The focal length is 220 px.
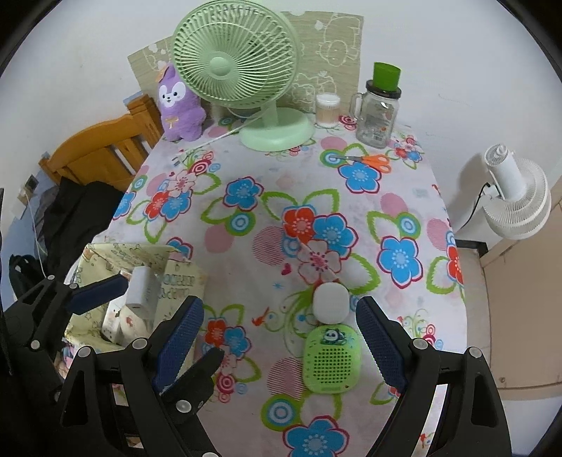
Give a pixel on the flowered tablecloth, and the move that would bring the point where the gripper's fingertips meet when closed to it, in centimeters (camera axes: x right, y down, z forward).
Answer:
(246, 267), offset (-4.9, 0.3, 18.3)

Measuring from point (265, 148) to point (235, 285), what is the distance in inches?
11.44

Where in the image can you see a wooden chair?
[102, 151]

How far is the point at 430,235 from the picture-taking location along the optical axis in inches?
12.00

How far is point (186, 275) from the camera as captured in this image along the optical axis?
24.7 cm

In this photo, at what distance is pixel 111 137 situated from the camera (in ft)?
1.728

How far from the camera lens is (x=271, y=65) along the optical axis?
0.762ft

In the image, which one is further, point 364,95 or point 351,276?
point 364,95

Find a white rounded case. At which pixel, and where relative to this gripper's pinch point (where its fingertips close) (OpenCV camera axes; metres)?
(330, 302), offset (0.064, 0.042, 0.133)

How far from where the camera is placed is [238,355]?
0.254 m

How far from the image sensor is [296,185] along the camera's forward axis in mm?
378

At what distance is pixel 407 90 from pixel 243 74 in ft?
1.386

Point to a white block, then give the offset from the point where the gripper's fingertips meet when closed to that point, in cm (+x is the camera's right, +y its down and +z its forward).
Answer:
(141, 288), offset (-17.2, 2.3, 9.5)

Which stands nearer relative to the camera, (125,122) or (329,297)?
(329,297)

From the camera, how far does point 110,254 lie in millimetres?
257

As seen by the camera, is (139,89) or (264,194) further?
(139,89)

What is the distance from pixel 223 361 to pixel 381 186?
1.273 ft

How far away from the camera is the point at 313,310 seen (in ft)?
0.854

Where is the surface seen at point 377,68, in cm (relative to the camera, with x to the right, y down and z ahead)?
(17.8, -31.2, 26.8)

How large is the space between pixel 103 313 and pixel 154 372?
1.109ft

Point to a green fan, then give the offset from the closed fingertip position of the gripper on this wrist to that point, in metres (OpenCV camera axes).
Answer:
[239,67], offset (-0.058, -0.285, 0.104)

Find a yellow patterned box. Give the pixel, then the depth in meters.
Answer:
(179,281), 0.230 meters

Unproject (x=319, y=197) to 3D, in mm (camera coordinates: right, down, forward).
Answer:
(68, -74, 361)
